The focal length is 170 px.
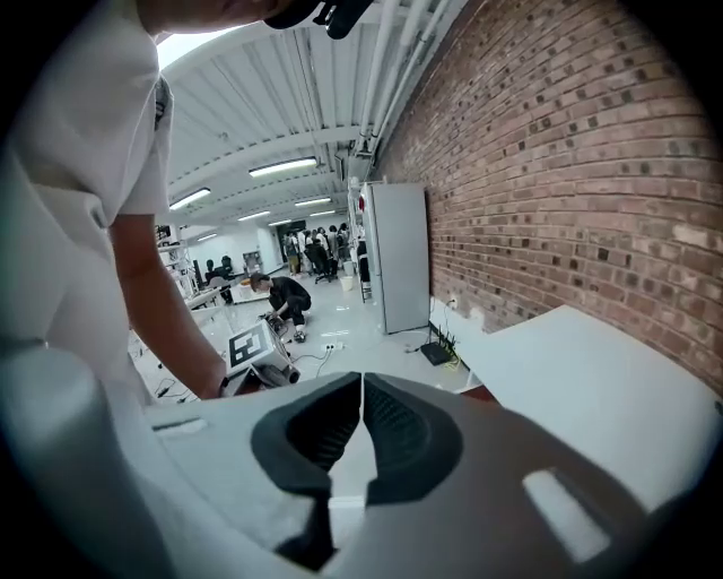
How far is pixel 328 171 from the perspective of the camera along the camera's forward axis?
3.911 m

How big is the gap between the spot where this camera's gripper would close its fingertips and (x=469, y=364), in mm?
366

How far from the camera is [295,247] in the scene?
15.302ft

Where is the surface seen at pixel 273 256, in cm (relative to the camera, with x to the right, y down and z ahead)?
(-287.4, -96.3, 496.4)

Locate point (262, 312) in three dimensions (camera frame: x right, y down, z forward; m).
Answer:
(-1.916, 0.491, 2.892)

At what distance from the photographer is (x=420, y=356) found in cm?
138.8

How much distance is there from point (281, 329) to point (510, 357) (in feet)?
7.681

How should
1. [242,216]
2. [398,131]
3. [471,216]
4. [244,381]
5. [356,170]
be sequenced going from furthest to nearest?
[242,216] → [356,170] → [398,131] → [471,216] → [244,381]

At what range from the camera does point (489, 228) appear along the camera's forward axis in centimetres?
84.9

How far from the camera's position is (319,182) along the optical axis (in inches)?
171.45

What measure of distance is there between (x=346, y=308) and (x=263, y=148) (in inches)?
118.25

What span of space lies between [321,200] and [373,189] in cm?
391.6

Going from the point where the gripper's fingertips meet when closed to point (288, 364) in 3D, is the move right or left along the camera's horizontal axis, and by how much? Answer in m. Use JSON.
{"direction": "left", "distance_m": 0.098}

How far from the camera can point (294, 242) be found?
4.636m

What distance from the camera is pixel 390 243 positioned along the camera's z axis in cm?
151.9

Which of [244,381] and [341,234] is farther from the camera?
[341,234]

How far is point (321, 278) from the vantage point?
4.712 meters

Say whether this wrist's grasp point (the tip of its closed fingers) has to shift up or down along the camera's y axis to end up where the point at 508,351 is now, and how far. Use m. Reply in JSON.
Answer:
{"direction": "down", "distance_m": 0.113}

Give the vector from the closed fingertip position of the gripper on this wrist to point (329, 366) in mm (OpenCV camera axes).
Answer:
(-307, 658, 1298)

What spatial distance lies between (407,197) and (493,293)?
3.542ft

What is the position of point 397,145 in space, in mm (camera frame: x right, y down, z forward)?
(435, -1907, 1887)

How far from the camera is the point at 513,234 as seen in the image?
0.686 meters

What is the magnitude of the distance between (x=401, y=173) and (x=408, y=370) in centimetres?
230.2

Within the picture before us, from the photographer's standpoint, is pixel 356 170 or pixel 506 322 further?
pixel 356 170

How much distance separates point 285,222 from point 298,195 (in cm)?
90.7

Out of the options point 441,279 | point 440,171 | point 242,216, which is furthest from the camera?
point 242,216

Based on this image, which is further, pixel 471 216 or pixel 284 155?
pixel 284 155
